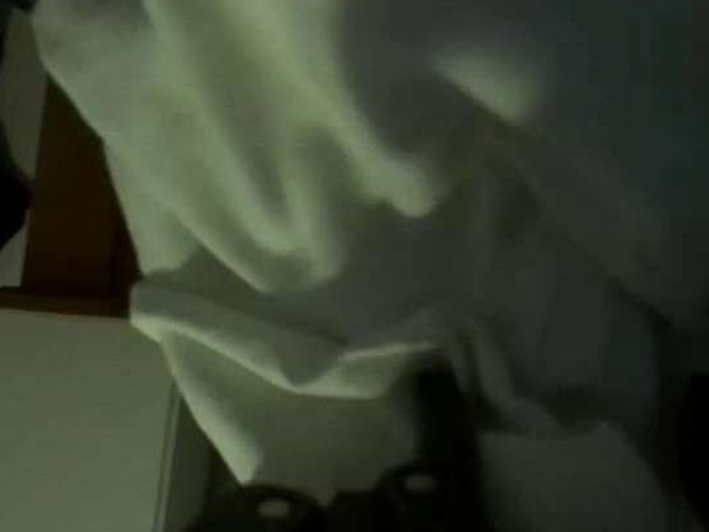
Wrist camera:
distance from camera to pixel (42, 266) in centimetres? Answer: The camera is separated from pixel (42, 266) by 76.5 cm.
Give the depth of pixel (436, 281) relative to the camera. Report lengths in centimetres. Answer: By my estimate, pixel (436, 281) is 15.9 cm from the camera.
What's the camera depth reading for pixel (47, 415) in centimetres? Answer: Seen from the camera, pixel (47, 415) lies at a depth of 139.6 cm.
